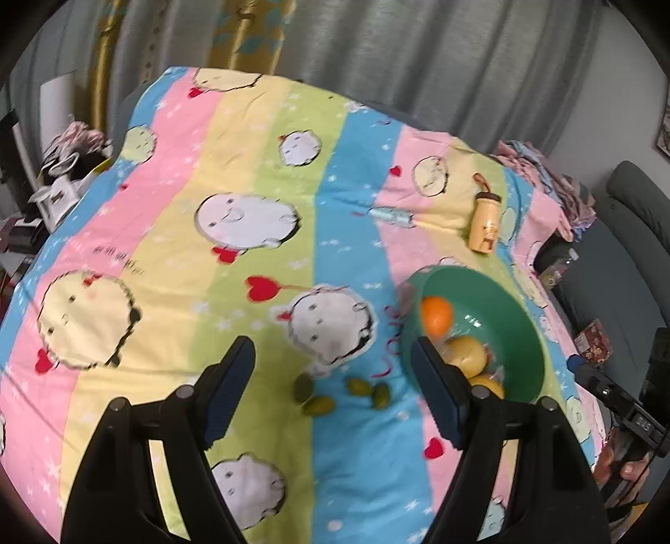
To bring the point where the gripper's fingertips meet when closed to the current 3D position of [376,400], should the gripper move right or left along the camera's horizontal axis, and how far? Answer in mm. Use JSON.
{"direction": "right", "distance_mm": 40}

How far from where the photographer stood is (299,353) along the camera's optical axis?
25.4cm

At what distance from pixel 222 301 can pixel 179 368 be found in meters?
0.092

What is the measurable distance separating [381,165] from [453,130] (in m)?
0.695

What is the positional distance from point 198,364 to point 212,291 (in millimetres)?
91

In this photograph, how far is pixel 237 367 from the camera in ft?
0.304

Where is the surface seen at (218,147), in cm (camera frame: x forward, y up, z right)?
(40.4, 23.6, -22.1)

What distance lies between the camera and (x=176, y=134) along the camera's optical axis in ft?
1.200

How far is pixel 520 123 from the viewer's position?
86.3 centimetres

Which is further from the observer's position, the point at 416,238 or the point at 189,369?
the point at 416,238

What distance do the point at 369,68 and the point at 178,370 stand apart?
95.5cm

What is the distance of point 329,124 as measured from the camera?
0.428 metres

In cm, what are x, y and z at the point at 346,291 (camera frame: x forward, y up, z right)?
(33.5, -2.2, 1.3)

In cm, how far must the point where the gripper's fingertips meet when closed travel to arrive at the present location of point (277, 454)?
13.7

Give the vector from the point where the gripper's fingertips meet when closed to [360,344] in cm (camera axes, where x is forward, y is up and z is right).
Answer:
(15.3, -4.5, 2.8)

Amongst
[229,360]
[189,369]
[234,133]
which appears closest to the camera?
[229,360]

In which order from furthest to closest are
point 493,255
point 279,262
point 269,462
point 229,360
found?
1. point 493,255
2. point 279,262
3. point 269,462
4. point 229,360

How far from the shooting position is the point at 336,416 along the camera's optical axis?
216 millimetres

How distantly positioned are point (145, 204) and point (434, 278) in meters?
0.445

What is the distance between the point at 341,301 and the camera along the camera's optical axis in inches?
12.62

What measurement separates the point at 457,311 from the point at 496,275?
0.797 ft

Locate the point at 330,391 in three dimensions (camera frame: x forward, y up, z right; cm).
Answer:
(23.3, -11.5, -0.6)

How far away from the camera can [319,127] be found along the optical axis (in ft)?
1.395

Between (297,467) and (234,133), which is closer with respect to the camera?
(297,467)

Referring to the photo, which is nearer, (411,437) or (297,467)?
(297,467)

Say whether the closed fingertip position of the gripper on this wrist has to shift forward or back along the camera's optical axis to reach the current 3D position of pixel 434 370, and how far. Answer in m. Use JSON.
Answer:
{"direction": "back", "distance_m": 0.042}

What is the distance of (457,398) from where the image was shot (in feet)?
0.232
